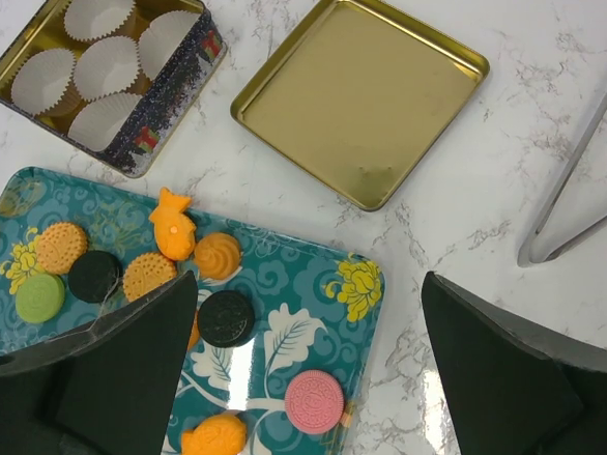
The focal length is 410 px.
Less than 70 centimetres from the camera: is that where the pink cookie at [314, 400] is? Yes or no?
Yes.

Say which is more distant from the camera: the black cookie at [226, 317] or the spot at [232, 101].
The spot at [232, 101].

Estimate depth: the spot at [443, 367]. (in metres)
0.126 metres.

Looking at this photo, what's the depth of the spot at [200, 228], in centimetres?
36.0 centimetres.

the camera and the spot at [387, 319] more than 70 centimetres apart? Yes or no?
No.

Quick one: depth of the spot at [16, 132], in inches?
17.2 inches.

